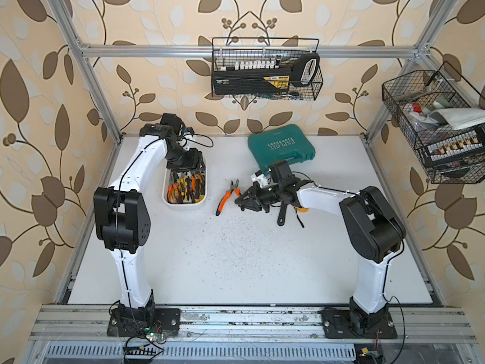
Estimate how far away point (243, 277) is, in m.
0.838
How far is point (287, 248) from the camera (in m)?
0.900
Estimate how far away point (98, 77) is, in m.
1.038
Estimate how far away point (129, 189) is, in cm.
53.1
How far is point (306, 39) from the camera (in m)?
0.912
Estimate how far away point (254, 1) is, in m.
0.829
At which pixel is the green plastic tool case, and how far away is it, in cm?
(287, 144), 113.3 cm
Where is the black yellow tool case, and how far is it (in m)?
(227, 82), 0.847 m
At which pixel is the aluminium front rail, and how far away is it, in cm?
(51, 323), 76.6 cm
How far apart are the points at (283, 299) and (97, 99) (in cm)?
101.4
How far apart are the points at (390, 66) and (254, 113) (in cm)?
54.4
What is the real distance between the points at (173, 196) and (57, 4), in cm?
71.8
